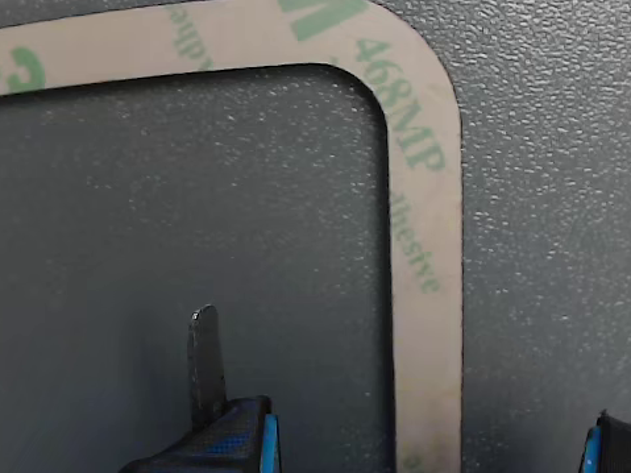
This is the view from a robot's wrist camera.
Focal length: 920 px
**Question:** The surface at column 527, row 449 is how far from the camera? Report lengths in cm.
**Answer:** 15.2 centimetres

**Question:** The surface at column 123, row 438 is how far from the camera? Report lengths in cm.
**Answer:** 15.6 centimetres

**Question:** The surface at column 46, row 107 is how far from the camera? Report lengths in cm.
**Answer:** 14.2 centimetres

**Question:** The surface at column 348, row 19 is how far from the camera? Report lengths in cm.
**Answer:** 13.2 centimetres

